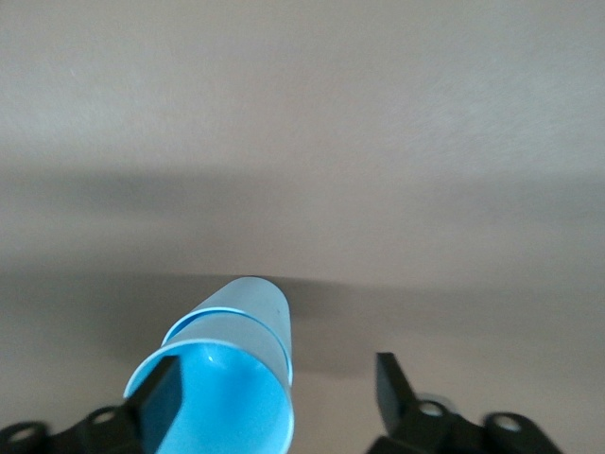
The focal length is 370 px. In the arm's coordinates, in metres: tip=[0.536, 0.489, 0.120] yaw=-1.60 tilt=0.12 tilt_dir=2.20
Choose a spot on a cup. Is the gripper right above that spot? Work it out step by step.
Cup: pixel (241, 331)
Where the gripper would land: (280, 361)
Error right in the picture ≈ -0.019 m
Error up in the picture ≈ 0.010 m
Picture right, in the arm's axes = (cos(yaw), sin(yaw)) = (cos(-1.60), sin(-1.60)) = (-0.029, -1.000)
Picture up, in the arm's axes = (-sin(yaw), cos(yaw)) = (1.000, -0.029)
Move = error right · picture right + error up · picture up = -0.019 · (-0.029, -1.000) + 0.010 · (1.000, -0.029) = (0.011, 0.019) m
New position = tip + move = (0.536, 0.489) + (0.011, 0.019) = (0.547, 0.508) m
Length of the move = √(0.011² + 0.019²) = 0.022 m
Lined up (within 0.02 m)? 0.022 ≥ 0.02, so no
